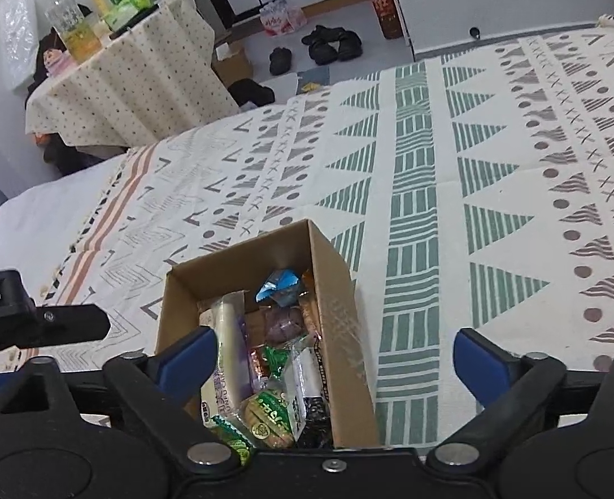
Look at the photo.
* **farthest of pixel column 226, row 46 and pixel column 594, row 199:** pixel column 226, row 46
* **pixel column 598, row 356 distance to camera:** 26.0 cm
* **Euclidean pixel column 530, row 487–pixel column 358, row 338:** 29.2 cm
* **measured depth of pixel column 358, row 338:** 33.5 cm
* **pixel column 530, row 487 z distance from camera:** 4.5 cm
